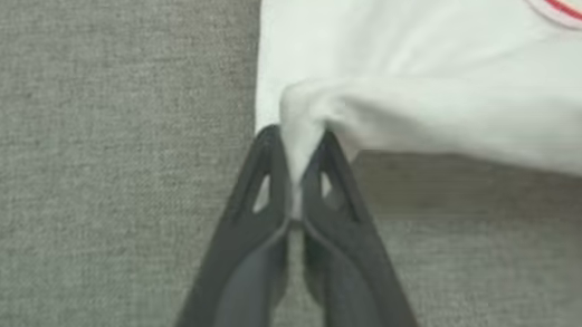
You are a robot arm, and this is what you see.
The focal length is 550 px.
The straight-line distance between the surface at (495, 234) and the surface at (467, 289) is 1.6 centimeters.
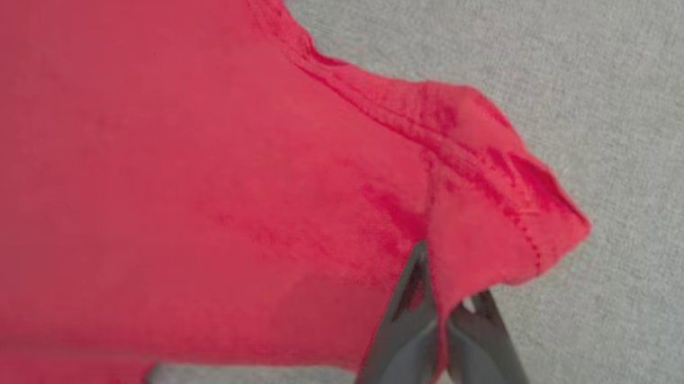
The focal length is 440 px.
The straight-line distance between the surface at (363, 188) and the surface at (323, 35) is 8.0 centimeters.
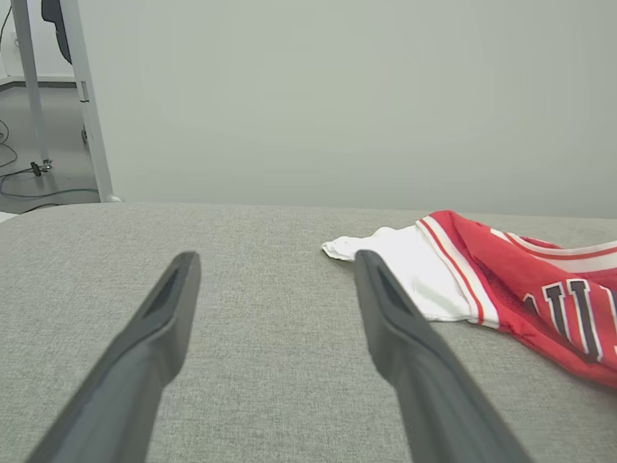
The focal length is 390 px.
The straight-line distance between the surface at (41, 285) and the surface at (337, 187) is 51.0 centimeters.
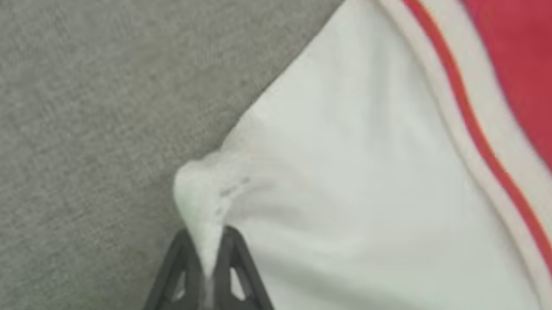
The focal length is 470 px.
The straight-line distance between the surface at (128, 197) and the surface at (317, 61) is 6.8 centimeters.
